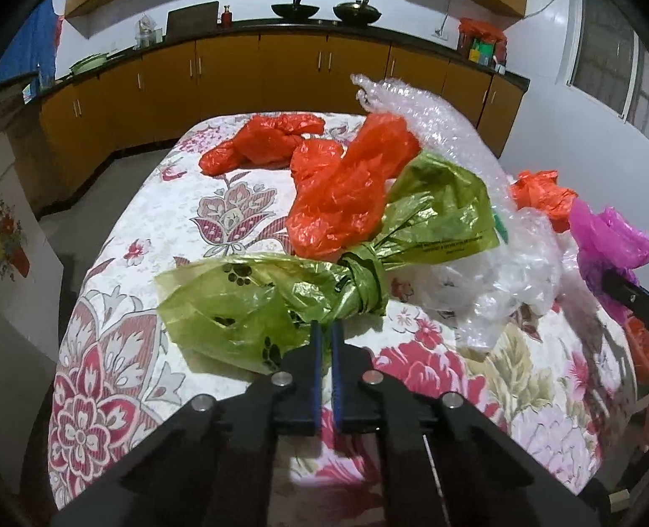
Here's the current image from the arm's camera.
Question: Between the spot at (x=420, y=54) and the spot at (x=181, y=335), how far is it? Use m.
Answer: 1.79 meters

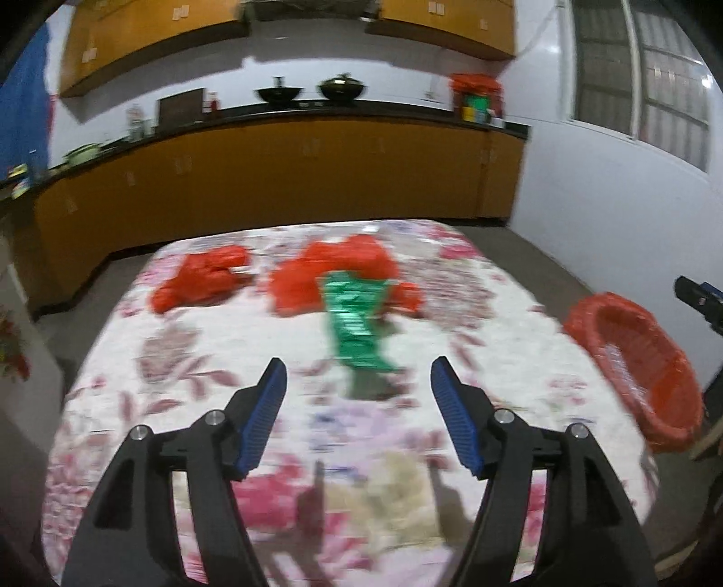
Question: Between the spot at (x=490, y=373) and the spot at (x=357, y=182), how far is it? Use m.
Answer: 1.55 meters

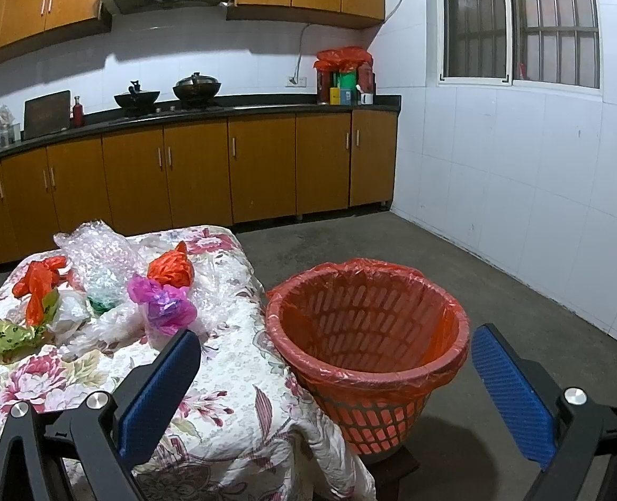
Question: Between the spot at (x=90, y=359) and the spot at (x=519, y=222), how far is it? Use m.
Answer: 1.69 meters

